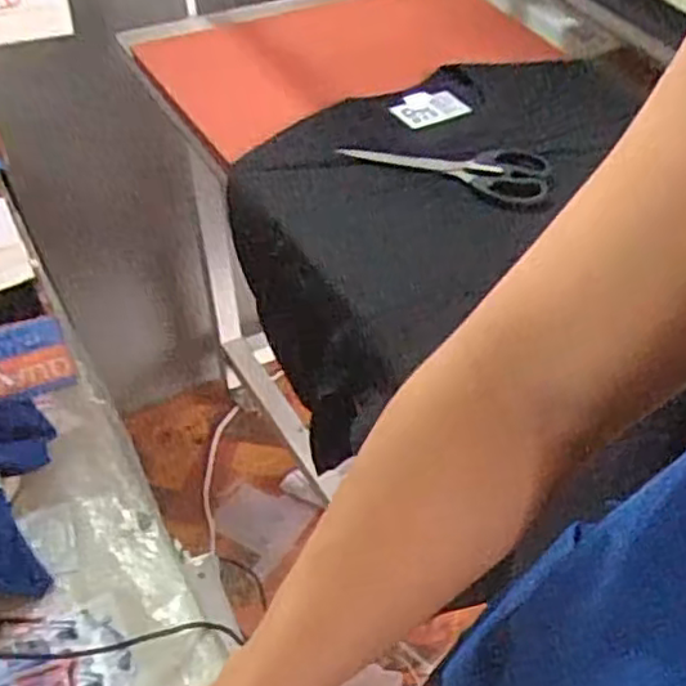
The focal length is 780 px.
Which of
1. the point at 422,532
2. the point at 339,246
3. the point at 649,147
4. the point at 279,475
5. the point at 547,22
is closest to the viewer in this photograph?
the point at 649,147

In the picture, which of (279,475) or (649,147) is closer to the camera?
(649,147)

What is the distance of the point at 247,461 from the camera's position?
5.332 ft

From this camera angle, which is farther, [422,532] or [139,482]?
[139,482]

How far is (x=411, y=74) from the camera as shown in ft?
3.644

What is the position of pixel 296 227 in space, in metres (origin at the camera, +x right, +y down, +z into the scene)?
(-0.036, -0.092, 0.665)

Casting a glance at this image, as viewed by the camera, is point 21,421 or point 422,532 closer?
point 422,532

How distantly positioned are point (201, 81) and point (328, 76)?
0.167m

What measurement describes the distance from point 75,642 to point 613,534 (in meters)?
0.410

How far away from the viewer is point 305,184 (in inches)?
27.42

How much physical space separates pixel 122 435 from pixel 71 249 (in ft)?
2.793

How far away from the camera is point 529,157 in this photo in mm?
716

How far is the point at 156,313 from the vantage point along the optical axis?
171.2 centimetres

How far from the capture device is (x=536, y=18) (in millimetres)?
1288

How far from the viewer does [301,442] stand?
4.554 ft

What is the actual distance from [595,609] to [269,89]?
2.800 feet

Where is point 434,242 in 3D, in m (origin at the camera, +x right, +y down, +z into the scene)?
(0.078, -0.081, 0.662)

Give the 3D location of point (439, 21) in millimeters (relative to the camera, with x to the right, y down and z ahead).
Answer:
(130, -410, 1070)

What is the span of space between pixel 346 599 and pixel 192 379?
1545 millimetres

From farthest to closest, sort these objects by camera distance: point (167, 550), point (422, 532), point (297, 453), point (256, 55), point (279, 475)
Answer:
point (279, 475)
point (297, 453)
point (256, 55)
point (167, 550)
point (422, 532)

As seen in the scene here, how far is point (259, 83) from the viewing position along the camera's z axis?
1001 millimetres

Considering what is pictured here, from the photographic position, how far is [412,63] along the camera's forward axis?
109.7 cm

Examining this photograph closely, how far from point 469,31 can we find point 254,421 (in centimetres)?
89.5
